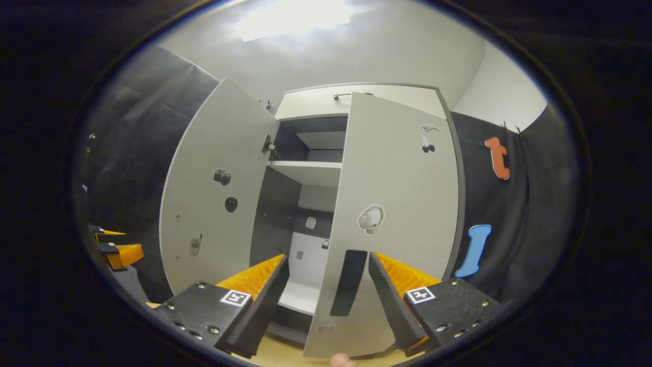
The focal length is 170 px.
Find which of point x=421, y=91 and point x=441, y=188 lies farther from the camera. Point x=421, y=91.
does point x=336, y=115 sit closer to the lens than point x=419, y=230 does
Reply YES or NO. NO.
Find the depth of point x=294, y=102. 44.5 cm.
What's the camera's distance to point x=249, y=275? 10.0 cm.
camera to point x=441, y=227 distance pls 24.5 cm.
